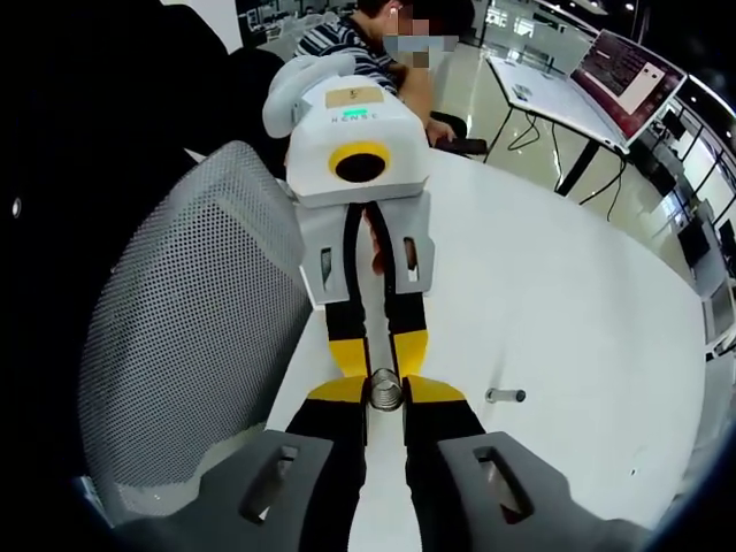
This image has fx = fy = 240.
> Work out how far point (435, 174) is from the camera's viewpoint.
In this image, the depth of point (435, 174) is roughly 13.8 inches.
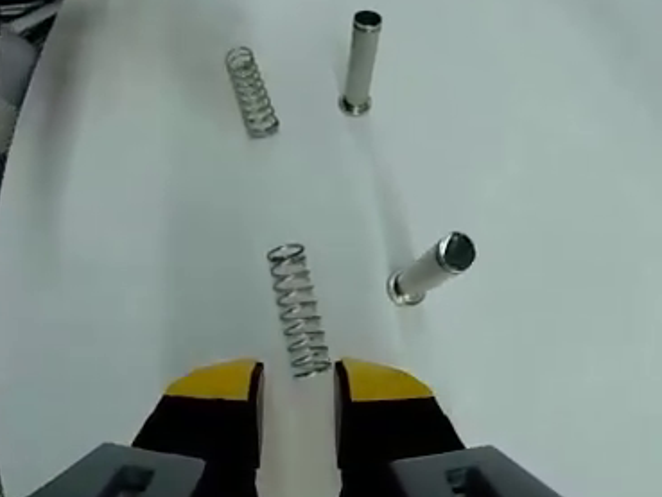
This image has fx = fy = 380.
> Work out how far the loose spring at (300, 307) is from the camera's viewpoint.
In this image, the depth of the loose spring at (300, 307) is roughly 6.0 inches.
